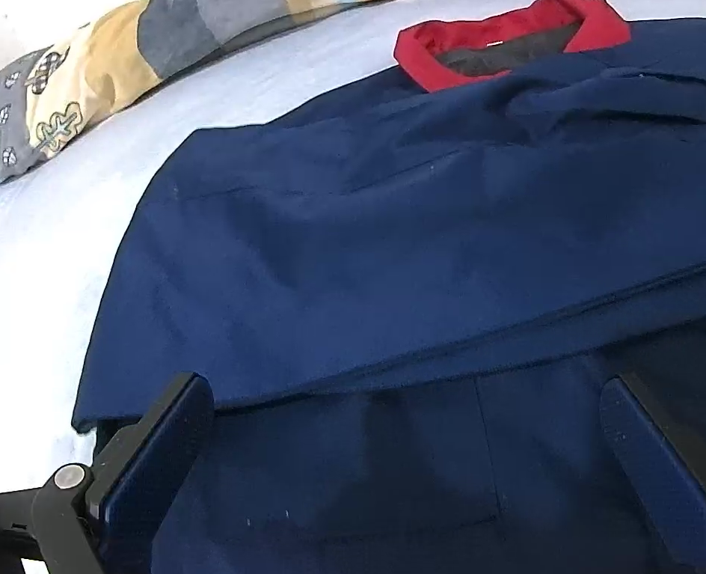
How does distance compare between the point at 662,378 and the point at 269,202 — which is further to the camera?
the point at 269,202

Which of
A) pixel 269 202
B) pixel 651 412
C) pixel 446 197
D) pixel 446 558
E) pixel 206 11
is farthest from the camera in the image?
pixel 206 11

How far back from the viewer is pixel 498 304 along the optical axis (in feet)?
0.561

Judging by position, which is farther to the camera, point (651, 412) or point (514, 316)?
point (514, 316)

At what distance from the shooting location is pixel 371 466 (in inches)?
6.27

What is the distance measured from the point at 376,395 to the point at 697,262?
0.140 m

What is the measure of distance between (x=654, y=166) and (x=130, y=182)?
1.448ft

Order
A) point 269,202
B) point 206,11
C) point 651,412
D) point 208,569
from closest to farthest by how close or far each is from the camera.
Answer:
point 651,412
point 208,569
point 269,202
point 206,11

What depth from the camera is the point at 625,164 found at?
6.83 inches

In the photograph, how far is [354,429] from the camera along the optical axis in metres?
0.171

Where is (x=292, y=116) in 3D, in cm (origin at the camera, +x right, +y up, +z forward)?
(-5.0, 13.2, 34.1)

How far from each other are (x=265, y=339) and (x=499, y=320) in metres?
0.100

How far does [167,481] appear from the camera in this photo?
0.091 meters

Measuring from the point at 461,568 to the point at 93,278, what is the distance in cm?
32.6

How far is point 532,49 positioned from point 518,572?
1.060 feet

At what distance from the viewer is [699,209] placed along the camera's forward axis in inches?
6.10

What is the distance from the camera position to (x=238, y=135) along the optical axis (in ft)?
0.994

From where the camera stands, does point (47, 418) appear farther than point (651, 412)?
Yes

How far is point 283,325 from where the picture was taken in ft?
0.663

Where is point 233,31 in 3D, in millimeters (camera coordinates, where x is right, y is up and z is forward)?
(-166, 328, 521)

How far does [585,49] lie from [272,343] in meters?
0.267

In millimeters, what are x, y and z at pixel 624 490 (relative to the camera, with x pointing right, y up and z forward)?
(84, -68, 119)

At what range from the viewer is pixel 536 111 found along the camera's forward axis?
8.29 inches
